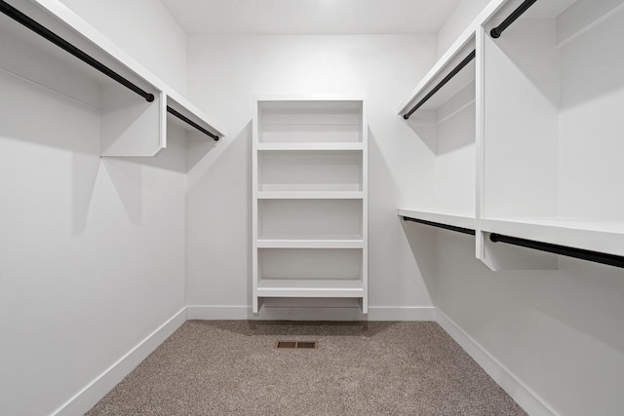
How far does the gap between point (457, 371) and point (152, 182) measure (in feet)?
7.18

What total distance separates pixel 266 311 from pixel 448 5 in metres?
2.66

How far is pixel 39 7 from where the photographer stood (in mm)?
870

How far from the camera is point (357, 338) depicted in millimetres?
2223

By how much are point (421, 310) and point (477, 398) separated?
1.04 metres

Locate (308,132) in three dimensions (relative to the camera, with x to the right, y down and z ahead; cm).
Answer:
(-3, -62, 253)

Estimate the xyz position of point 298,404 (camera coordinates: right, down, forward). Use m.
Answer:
(-0.06, 0.95, 1.50)

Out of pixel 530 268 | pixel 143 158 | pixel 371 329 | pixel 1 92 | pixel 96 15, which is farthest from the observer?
pixel 371 329

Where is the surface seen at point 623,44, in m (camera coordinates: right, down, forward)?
(1.03, -0.54, 1.03)

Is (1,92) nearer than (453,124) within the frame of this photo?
Yes

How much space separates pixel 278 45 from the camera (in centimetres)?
255

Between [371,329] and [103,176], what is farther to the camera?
[371,329]

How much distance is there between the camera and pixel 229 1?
213cm

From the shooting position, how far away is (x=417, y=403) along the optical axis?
1497 mm

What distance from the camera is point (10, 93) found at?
1108 millimetres

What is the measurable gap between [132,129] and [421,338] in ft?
7.33

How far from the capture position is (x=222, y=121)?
257cm

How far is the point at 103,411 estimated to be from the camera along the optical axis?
1451mm

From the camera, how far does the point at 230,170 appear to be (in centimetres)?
258

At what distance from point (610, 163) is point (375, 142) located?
1.62m

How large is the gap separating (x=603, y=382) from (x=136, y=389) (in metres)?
2.04

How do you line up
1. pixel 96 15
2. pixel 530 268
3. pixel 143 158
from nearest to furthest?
pixel 530 268
pixel 96 15
pixel 143 158

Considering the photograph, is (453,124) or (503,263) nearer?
(503,263)
